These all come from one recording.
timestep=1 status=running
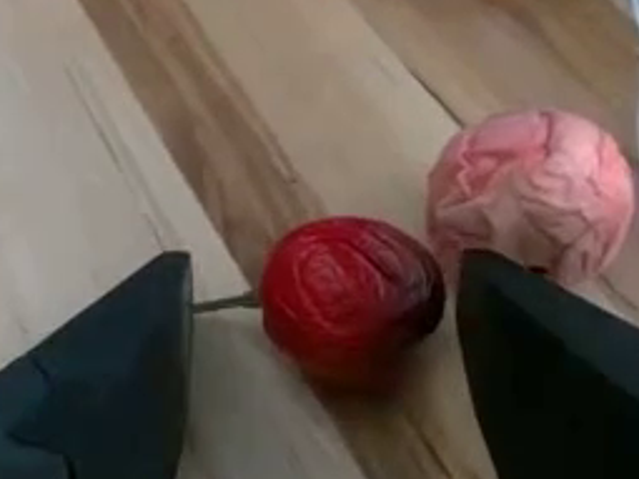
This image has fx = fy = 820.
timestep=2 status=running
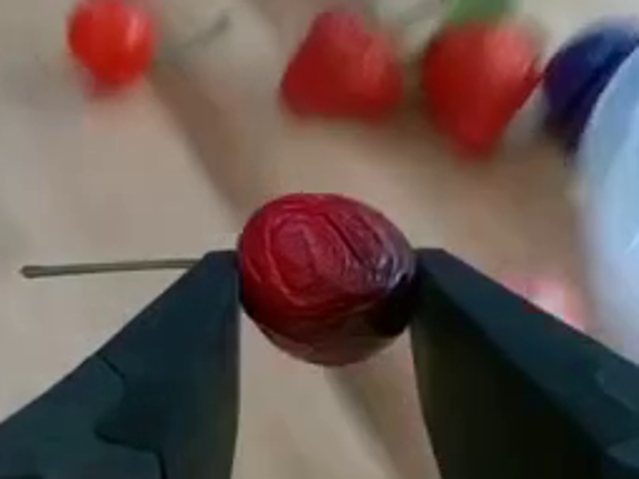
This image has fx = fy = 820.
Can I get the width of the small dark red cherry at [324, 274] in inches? 0.8
